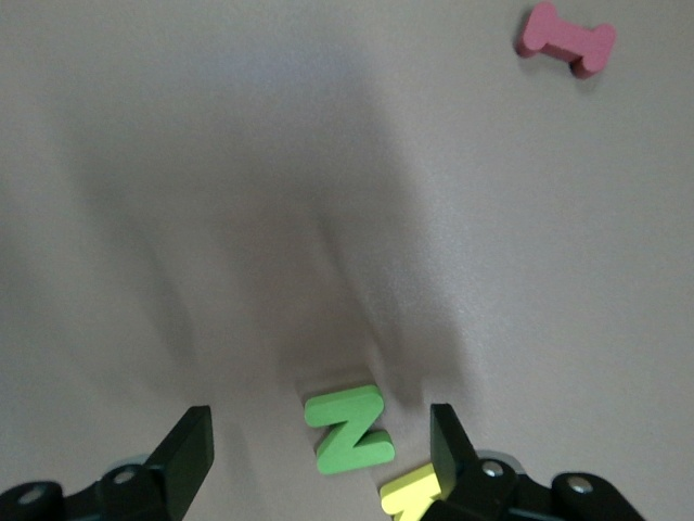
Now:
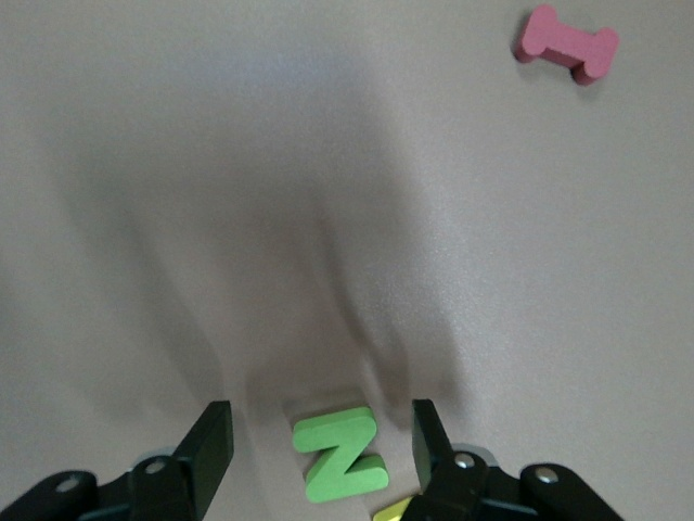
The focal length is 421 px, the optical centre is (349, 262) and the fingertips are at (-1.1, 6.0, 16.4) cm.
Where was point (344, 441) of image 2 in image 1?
[352, 416]
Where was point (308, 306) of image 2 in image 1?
[315, 292]
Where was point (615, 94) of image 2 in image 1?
[612, 87]
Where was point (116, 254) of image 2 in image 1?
[128, 246]
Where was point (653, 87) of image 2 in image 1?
[649, 80]
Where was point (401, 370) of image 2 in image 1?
[407, 352]
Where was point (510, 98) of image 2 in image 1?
[511, 91]
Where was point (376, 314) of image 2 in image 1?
[383, 297]
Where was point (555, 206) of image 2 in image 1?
[554, 195]
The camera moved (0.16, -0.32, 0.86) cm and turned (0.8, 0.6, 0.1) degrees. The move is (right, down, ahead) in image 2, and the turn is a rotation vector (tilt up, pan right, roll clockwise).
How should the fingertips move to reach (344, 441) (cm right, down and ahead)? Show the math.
Same point in image 1: (352, 416)
Lens distortion: small
Corrected for the turn = (352, 416) rotated by (-0.8, -0.6, -0.1) degrees = (348, 423)
Parallax in y = 423 - 441 = -18 px
Pixels from centre = 423 - 262 = 161 px
Depth = (focal length * move down - pixels from centre * move ahead) / parallax = (421 * (-0.32) - 161 * 0.86) / (-18) = (-134.72 - 138.46) / (-18) = -273.18 / (-18) = 15.2 cm
Right of the camera = (x - centre x) * depth / focal length = (344 - 349) * 15.2 / 421 = -0.2 cm
Down from the camera = (y - centre y) * depth / focal length = (441 - 262) * 15.2 / 421 = 6.5 cm
From the fingertips = (right, down, depth) - fingertips = (-0.2, 6.5, 15.2) - (-1.1, 6.0, 16.4) = (0.9, 0.5, -1.2) cm
Between the fingers? yes
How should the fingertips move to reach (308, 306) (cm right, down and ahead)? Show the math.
Same point in image 1: (315, 292)
Lens distortion: small
Corrected for the turn = (315, 292) rotated by (-0.8, -0.6, -0.1) degrees = (311, 298)
Parallax in y = 298 - 306 = -8 px, too small to triangulate
Depth ≈ 15.5 cm
Right of the camera = (x - centre x) * depth / focal length = (308 - 349) * 15.5 / 421 = -1.5 cm
Down from the camera = (y - centre y) * depth / focal length = (306 - 262) * 15.5 / 421 = 1.6 cm
From the fingertips = (right, down, depth) - fingertips = (-1.5, 1.6, 15.5) - (-1.1, 6.0, 16.4) = (-0.4, -4.4, -0.9) cm
Between the fingers? no
